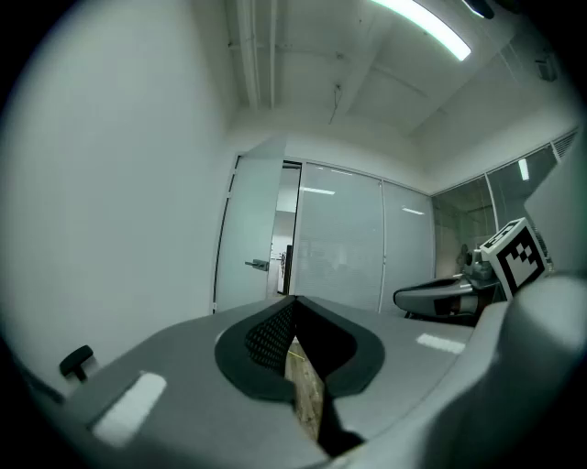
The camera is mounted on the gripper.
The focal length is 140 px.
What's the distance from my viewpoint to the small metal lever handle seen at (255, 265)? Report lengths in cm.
Approximately 102.5 centimetres.
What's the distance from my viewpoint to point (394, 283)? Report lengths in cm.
Approximately 161.4 centimetres.
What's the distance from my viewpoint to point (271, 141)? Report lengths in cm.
Approximately 125.6 centimetres.
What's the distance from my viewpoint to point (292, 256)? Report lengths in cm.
Approximately 153.5 centimetres.
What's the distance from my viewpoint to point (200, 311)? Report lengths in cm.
Approximately 129.4 centimetres.
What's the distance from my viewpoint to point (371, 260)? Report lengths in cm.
Approximately 162.3 centimetres.
